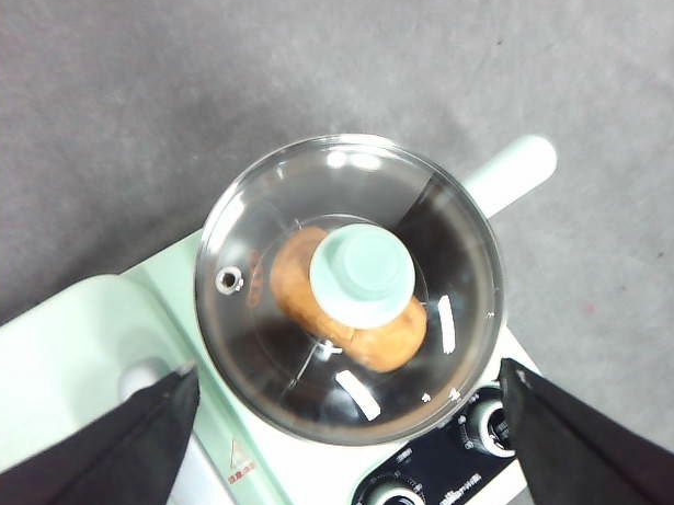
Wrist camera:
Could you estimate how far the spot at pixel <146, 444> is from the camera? The spot at pixel <146, 444> sits about 9.7 centimetres away.
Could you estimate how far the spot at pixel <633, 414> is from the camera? The spot at pixel <633, 414> sits about 39.9 centimetres away.
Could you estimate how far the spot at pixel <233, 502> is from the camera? The spot at pixel <233, 502> sits about 23.3 centimetres away.
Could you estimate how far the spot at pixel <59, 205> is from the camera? The spot at pixel <59, 205> sits about 38.3 centimetres away.
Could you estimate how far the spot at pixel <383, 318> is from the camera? The spot at pixel <383, 318> sits about 22.6 centimetres away.
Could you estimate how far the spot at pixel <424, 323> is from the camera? The spot at pixel <424, 323> sits about 26.0 centimetres away.
